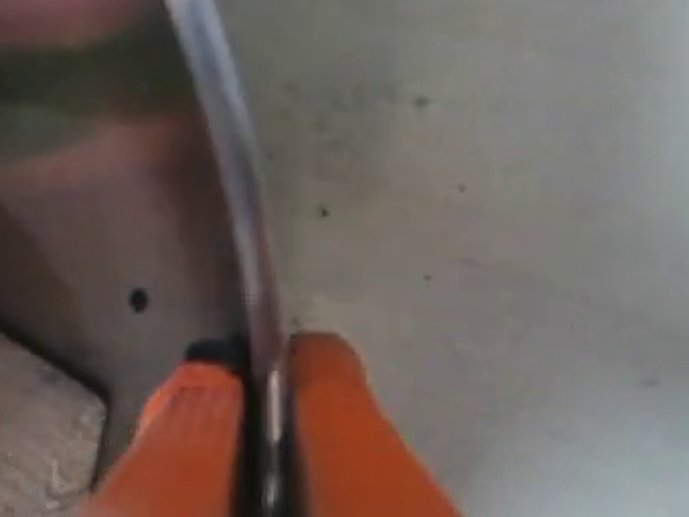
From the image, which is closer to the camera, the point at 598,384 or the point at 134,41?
the point at 134,41

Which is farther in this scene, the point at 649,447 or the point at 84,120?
the point at 649,447

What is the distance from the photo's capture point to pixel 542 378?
15.6 centimetres

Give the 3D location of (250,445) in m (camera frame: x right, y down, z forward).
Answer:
(-0.009, 0.018, 0.099)

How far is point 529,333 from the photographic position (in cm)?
15.3

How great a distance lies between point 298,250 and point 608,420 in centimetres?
5.3

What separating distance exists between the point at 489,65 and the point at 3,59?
6.6 centimetres

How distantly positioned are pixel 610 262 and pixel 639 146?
0.058 feet

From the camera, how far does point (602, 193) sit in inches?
5.52

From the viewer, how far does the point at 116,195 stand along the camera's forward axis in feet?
0.430

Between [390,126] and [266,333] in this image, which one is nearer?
[266,333]

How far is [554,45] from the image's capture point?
13.3 centimetres

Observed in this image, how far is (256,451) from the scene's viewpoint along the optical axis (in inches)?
4.01

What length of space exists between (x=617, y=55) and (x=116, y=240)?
71mm

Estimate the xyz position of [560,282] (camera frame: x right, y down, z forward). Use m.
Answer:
(0.031, 0.003, 0.148)

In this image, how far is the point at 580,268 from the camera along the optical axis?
0.479 ft

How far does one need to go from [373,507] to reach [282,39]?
8.2cm

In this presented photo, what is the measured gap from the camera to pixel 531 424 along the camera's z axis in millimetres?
160

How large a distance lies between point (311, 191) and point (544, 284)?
37mm

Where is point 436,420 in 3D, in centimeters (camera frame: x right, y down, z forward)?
(1.5, 2.6, 16.6)

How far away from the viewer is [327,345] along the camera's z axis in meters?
0.117
